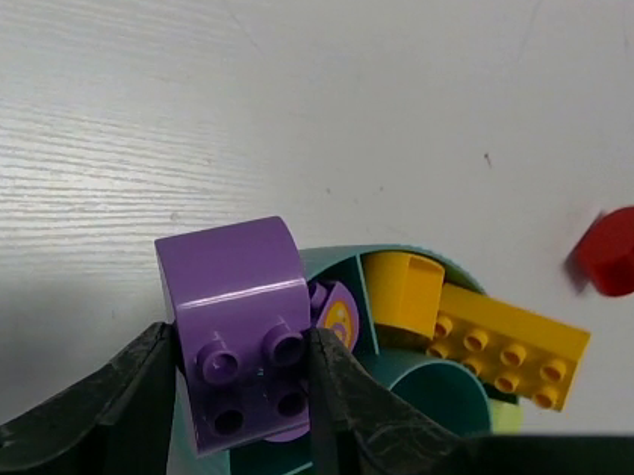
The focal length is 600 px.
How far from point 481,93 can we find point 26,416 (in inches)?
14.76

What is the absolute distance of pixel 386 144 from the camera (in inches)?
14.35

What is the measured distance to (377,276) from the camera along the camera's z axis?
0.249m

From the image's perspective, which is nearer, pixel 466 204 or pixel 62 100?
pixel 62 100

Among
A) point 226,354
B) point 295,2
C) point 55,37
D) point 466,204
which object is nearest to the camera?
point 226,354

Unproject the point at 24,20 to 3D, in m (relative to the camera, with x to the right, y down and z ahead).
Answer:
(-0.132, -0.098, 0.262)

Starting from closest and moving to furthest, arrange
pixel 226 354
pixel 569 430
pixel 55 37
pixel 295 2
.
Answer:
pixel 226 354 < pixel 55 37 < pixel 295 2 < pixel 569 430

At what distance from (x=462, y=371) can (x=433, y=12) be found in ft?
0.808

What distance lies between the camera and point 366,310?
237mm

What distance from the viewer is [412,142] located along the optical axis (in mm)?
375

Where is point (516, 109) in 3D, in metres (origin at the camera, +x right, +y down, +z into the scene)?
(0.135, -0.086, 0.422)

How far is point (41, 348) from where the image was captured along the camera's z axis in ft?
0.857

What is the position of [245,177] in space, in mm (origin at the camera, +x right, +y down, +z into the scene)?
(-38, -32, 316)

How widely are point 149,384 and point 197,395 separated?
3.2 cm

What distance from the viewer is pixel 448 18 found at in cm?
39.1

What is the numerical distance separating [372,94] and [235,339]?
0.255 meters

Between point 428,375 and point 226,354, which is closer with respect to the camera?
point 226,354

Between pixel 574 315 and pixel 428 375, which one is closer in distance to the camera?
pixel 428 375

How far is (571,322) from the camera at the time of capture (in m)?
0.447

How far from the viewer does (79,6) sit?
27.5cm

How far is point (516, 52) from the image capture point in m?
0.422

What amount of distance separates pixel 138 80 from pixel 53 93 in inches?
1.61

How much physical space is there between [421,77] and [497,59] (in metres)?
0.067
